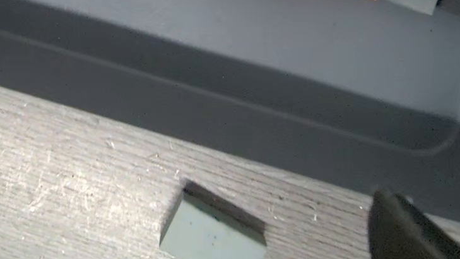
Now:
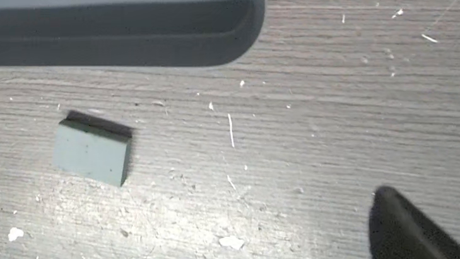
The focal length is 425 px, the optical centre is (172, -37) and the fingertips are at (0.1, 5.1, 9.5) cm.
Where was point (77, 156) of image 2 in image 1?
[199, 247]
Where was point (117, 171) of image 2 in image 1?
out of view
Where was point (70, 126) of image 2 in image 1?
[198, 206]
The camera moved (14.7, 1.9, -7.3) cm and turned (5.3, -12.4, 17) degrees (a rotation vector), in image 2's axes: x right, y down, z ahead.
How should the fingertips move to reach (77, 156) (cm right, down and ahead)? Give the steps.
Match in image 1: (199, 247)
Lens distortion: small
Without the rotation = (199, 247) rotated by (-5.3, 12.4, -17) degrees = (400, 290)
Shift in x = 400 − 77 = 323 px
Pixels from centre = 400 − 172 = 228 px
Depth = (focal length × move right − pixels from centre × move ahead) / shift = (425 × 14.7 − 228 × (-7.3)) / 323 = (6247.5 − (-1664.4)) / 323 = 7911.9 / 323 = 24.5 cm
Right of the camera ≈ -5.5 cm
Down from the camera ≈ 10.4 cm
From the fingertips = (right, down, depth) − fingertips = (-5.5, 10.4, 24.5) − (0.1, 5.1, 9.5) = (-5.6, 5.3, 15.0) cm
Between the fingers? no
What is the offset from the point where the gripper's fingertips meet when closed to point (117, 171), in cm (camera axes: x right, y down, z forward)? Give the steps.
Match in image 1: out of view, so can't triangulate
Estimated depth ≈ 24.4 cm
Right of the camera ≈ -3.1 cm
Down from the camera ≈ 11.1 cm
From the fingertips = (right, down, depth) − fingertips = (-3.1, 11.1, 24.4) − (0.1, 5.1, 9.5) = (-3.2, 6.0, 14.9) cm
Between the fingers? no
